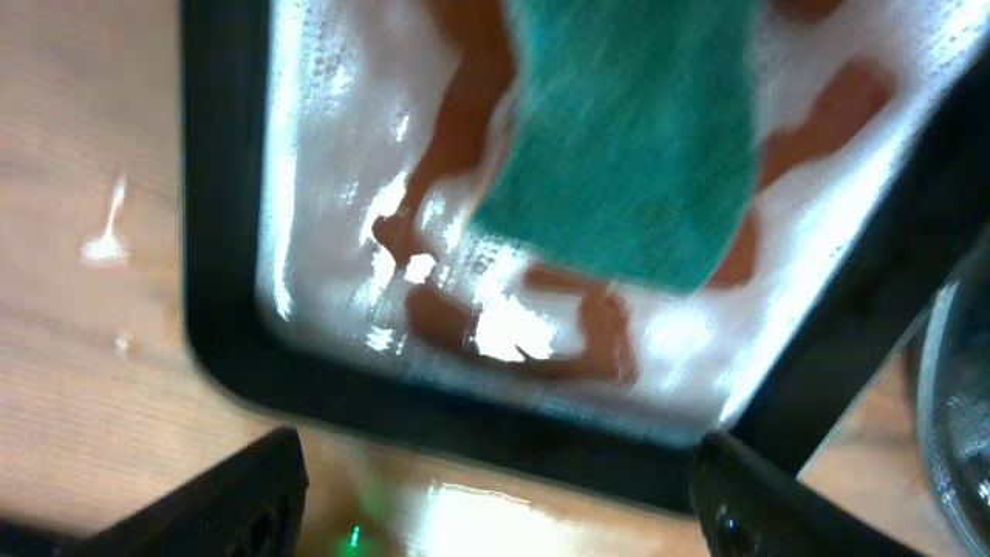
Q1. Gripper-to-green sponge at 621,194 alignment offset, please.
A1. Right: 31 mm, up: 36 mm.

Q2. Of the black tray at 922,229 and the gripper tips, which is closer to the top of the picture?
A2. The black tray at 922,229.

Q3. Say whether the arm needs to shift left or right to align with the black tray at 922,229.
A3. Right.

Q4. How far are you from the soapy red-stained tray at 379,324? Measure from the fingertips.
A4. About 90 mm.

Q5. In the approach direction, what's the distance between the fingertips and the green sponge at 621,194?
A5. About 51 mm.

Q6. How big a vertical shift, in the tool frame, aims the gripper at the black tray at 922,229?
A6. Up: 26 mm.

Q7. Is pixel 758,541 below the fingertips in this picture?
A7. Yes.

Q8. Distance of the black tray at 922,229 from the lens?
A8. About 131 mm.

